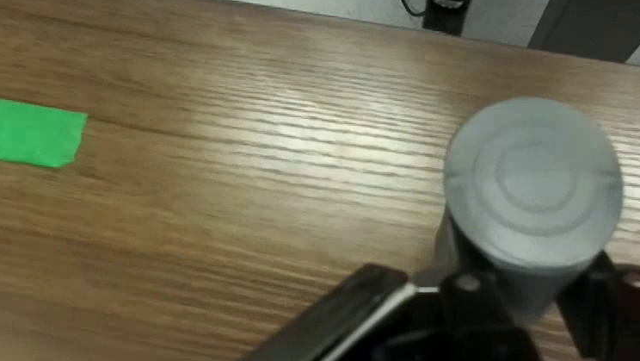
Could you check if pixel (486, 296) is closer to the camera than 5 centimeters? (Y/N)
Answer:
N
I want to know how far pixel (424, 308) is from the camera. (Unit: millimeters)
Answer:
123 millimeters
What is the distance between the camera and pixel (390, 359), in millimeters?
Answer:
114 millimeters
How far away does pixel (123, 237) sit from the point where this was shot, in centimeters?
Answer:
26.4 centimeters
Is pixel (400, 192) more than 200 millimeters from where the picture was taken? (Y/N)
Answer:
Y
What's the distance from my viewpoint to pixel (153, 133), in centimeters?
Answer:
27.0 centimeters
